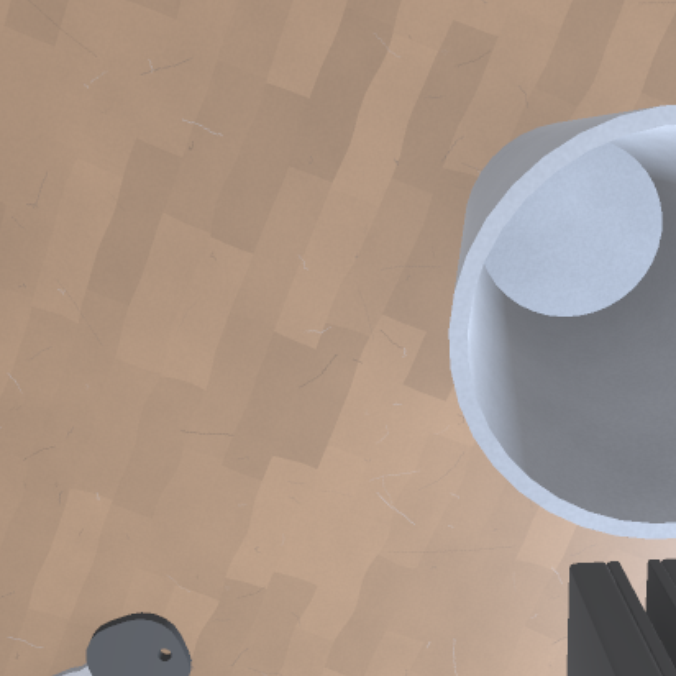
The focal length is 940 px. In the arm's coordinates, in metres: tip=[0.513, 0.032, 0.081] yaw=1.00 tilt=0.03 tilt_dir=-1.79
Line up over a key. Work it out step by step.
Key: at (127, 660)
Where the gripper would land: (480, 283)
Error right in the image ≈ -0.098 m
Error up in the image ≈ -0.113 m
Image right, in the arm's axes = (cos(yaw), sin(yaw)) = (cos(1.00), sin(1.00)) = (0.540, 0.841)
Image up, in the arm's axes = (-sin(yaw), cos(yaw)) = (-0.841, 0.540)
Move = error right · image right + error up · image up = -0.098 · (0.540, 0.841) + (-0.113) · (-0.841, 0.540) = (0.042, -0.143) m
New position = tip + move = (0.513, 0.032) + (0.042, -0.143) = (0.555, -0.111) m
Distance to move = √(0.042² + (-0.143)²) = 0.149 m
Lined up before moving (within 0.02 m)? 0.149 ≥ 0.02, so no
